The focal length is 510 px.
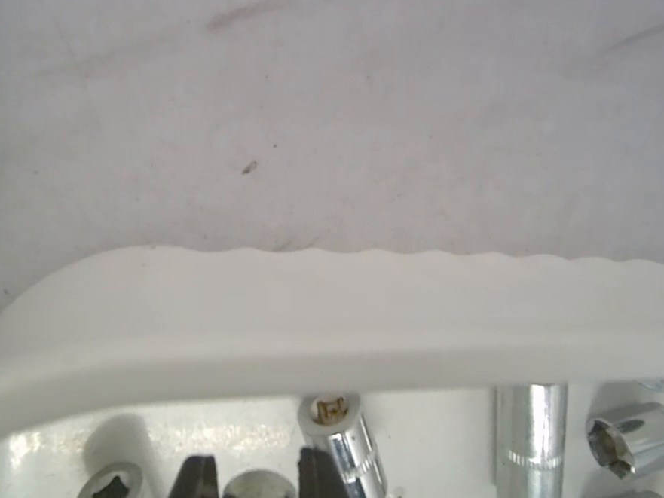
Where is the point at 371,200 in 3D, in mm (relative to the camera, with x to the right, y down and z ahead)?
(8, -12, 125)

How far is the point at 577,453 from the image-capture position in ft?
0.589

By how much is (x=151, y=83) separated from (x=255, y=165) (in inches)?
1.11

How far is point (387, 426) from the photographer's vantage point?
0.488 ft

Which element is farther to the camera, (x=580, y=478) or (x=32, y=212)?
(x=580, y=478)

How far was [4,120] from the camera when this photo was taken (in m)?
0.088

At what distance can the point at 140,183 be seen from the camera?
103 mm

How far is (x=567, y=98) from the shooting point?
0.444 ft

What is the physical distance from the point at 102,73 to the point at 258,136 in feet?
0.115

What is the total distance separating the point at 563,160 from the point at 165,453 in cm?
12.1

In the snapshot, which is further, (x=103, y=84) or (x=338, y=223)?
(x=338, y=223)

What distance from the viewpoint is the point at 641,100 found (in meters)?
0.144

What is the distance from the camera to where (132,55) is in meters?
0.093

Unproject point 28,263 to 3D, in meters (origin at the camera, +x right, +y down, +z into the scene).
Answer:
(-0.065, 0.003, 0.100)

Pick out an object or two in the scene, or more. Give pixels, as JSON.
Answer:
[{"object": "white storage box", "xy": [359, 334]}]

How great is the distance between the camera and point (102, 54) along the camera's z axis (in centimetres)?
9.1

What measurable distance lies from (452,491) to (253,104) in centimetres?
12.2

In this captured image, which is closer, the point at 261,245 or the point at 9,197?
the point at 9,197
